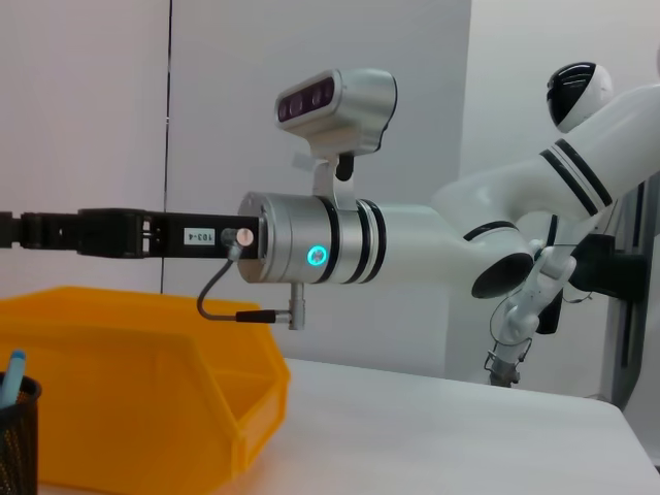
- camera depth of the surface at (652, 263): 197.4 centimetres.
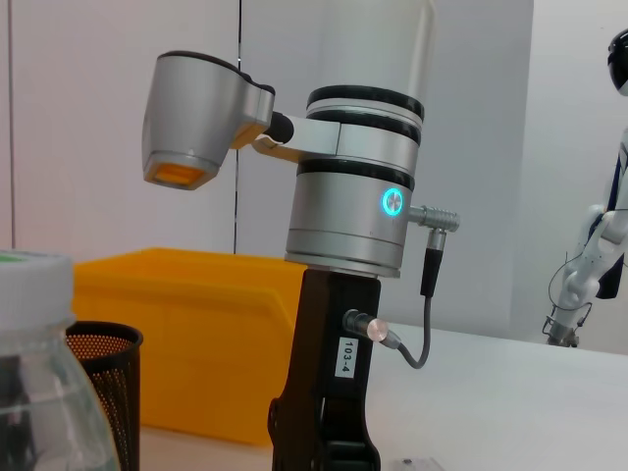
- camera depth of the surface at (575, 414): 52.6 centimetres.
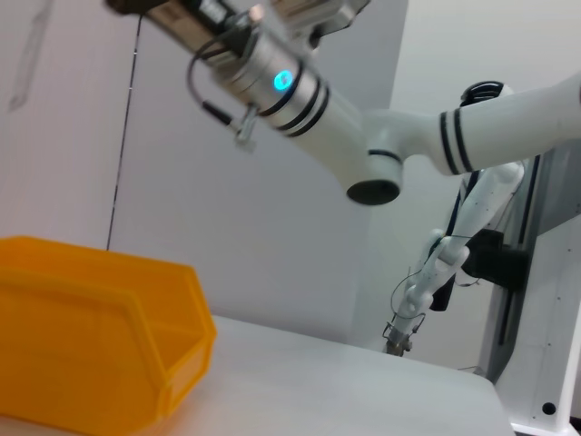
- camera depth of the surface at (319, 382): 62.6 centimetres.
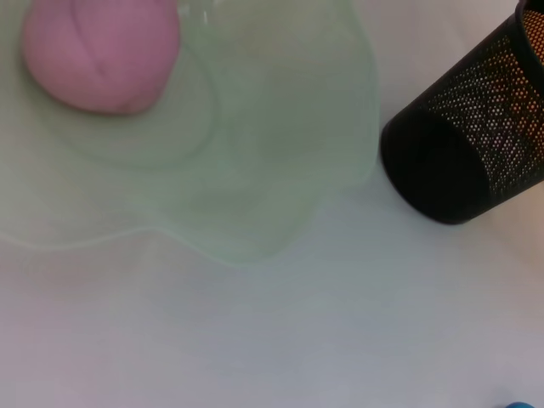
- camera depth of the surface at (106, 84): 21.0 centimetres.
